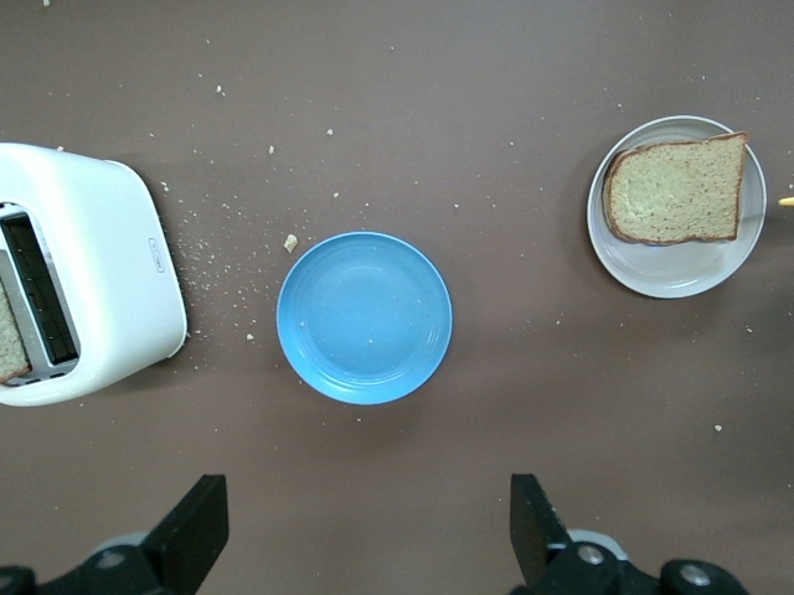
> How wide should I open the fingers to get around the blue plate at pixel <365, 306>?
Approximately 19.7 centimeters
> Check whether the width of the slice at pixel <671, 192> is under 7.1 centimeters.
No
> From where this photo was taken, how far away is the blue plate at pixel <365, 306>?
Approximately 55.9 centimeters
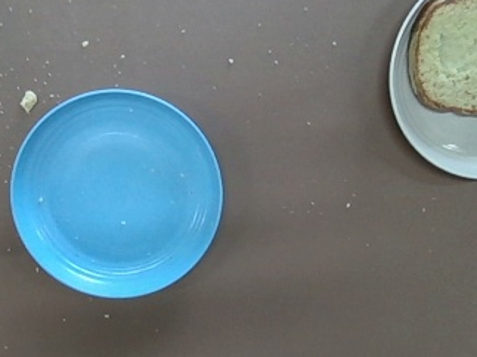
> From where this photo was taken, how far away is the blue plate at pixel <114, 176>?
Approximately 55.1 centimeters
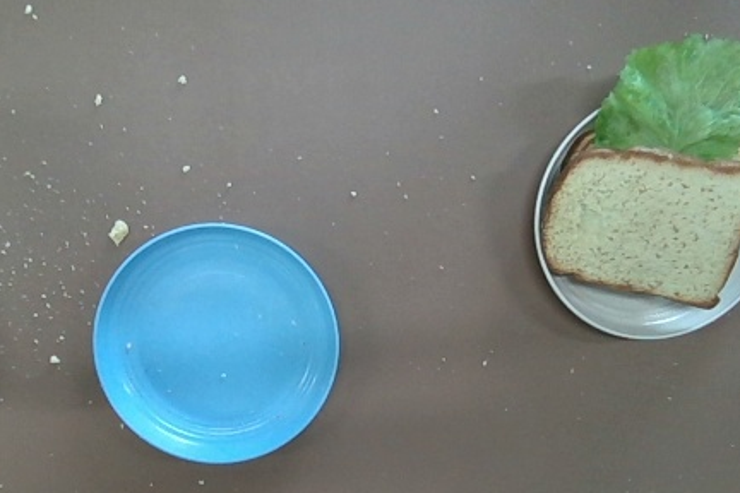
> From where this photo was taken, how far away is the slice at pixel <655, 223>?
Approximately 50.8 centimeters
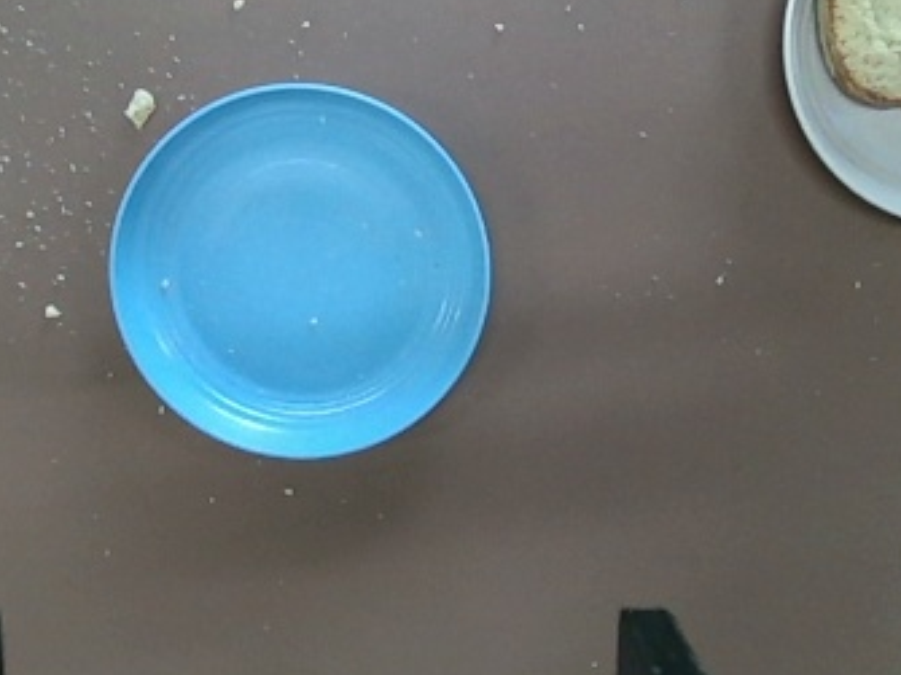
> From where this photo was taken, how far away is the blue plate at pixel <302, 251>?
Approximately 56.0 centimeters
